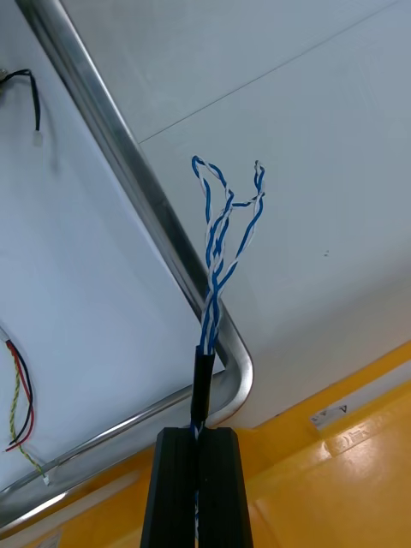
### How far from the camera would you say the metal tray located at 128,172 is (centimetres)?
21.4 centimetres, roughly.

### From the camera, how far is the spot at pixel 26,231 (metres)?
It's about 0.240 metres away.

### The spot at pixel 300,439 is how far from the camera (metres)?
That's 0.238 metres.

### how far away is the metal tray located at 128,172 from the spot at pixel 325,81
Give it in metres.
I'd say 0.161 metres.

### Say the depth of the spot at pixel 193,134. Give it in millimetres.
Looks like 243 millimetres.

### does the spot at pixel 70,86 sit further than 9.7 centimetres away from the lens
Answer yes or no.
yes

